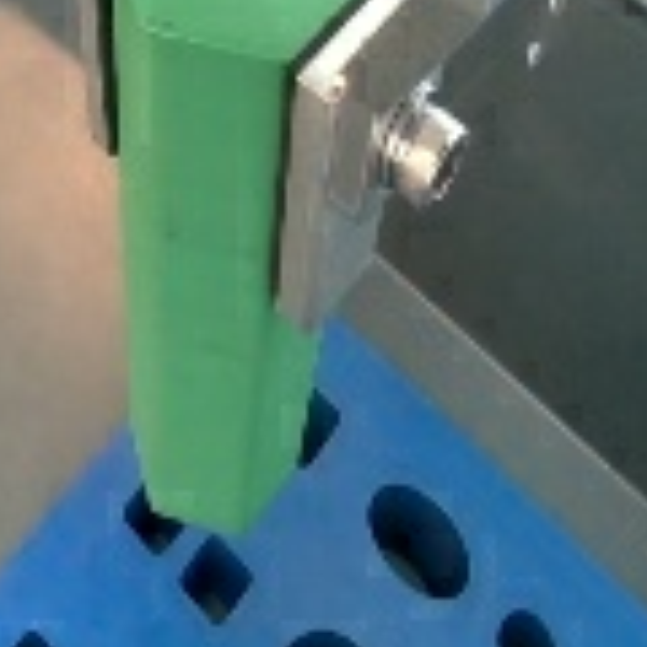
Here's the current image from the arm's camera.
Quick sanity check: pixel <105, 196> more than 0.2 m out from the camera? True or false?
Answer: True
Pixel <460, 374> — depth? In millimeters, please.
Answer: Around 452 mm.
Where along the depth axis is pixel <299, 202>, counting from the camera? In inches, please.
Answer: The camera is 4.7 in from pixel <299, 202>.
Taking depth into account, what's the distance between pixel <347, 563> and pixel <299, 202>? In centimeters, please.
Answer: Roughly 24.3 cm.
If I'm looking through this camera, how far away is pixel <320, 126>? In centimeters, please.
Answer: 10.9 cm.
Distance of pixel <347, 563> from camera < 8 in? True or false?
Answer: False
